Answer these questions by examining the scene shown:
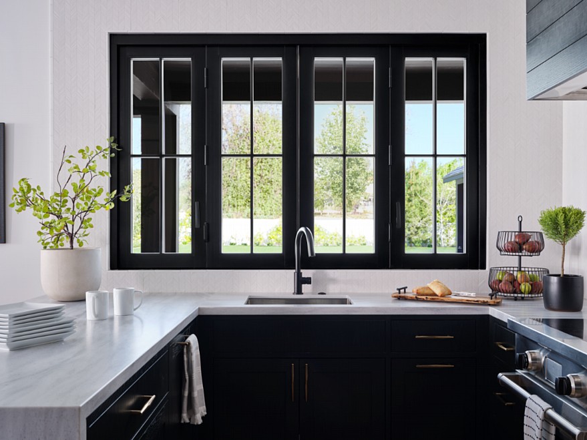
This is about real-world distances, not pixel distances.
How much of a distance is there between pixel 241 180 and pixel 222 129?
13.0 inches

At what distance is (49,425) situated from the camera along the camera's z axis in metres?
1.11

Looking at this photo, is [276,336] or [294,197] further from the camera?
[294,197]

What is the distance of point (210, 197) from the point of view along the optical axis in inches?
127

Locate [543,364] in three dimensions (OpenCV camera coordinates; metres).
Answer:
(0.93, 0.54, 1.96)

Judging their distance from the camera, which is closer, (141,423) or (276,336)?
(141,423)

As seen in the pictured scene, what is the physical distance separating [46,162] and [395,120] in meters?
2.12

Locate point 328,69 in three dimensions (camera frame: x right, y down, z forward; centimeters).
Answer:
(22, -92, 323)

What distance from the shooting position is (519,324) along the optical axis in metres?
2.19

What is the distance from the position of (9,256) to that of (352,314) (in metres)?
2.10

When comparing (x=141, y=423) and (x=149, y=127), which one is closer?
(x=141, y=423)

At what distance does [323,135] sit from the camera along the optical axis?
324 centimetres

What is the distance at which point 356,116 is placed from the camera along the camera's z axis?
323 cm

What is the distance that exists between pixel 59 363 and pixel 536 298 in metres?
2.42

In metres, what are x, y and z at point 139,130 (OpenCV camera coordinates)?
(-0.94, -0.55, 3.23)

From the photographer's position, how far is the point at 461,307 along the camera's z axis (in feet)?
8.59

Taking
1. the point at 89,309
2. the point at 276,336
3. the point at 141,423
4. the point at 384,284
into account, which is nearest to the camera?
the point at 141,423

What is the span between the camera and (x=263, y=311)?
261 centimetres

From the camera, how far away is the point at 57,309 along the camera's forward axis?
1.71m

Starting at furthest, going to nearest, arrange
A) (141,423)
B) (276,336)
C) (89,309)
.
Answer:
1. (276,336)
2. (89,309)
3. (141,423)

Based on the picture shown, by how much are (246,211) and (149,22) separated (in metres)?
1.27

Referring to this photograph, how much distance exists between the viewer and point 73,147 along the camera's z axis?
10.3 ft

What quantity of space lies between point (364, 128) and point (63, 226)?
180cm
